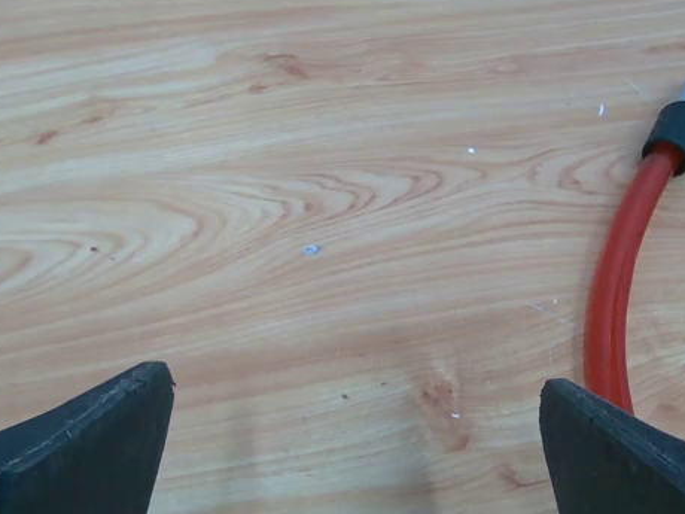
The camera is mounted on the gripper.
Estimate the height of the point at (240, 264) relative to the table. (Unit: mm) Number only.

0

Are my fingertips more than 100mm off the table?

no

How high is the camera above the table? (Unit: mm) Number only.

208

